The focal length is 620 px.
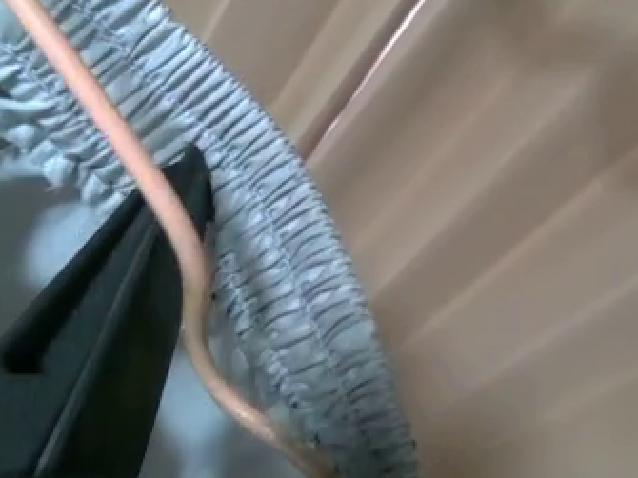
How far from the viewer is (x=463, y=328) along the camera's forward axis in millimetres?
771

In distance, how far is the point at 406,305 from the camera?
812mm

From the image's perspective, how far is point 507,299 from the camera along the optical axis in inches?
27.88

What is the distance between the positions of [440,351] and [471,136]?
1.038ft

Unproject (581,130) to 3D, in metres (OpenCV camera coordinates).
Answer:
(0.250, -0.103, 0.555)

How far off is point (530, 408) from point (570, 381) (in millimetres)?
81

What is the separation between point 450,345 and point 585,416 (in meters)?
0.185

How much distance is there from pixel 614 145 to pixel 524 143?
0.087 metres

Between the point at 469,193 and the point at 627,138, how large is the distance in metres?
0.182

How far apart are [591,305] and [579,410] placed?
160mm

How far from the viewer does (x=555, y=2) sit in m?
0.509

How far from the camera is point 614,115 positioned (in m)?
0.529

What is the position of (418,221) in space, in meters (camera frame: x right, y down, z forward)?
(0.119, -0.021, 0.729)

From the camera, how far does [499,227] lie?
665mm

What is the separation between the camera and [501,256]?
26.91 inches

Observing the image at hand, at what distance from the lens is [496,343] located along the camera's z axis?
2.460ft

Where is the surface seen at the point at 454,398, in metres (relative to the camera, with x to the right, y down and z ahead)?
(0.187, 0.219, 0.839)

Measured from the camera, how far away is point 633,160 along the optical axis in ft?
1.775
